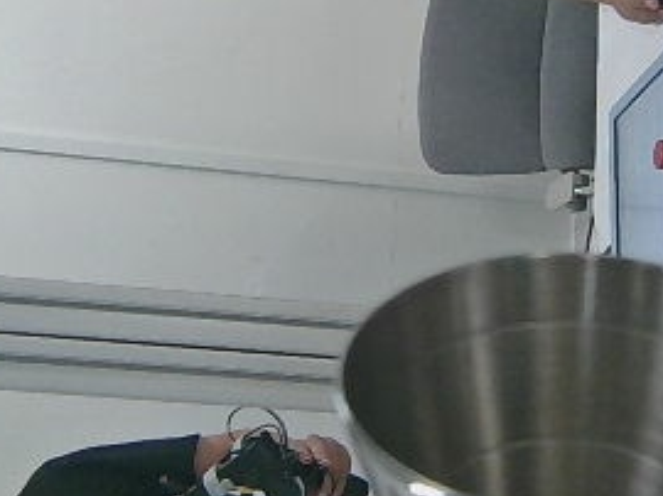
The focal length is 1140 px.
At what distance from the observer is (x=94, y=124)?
2719mm

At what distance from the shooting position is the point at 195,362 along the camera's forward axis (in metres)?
2.591

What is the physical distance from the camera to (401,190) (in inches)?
106.70

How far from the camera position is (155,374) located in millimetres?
2589

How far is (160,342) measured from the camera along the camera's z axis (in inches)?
102.29

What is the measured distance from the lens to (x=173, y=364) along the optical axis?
2591 mm
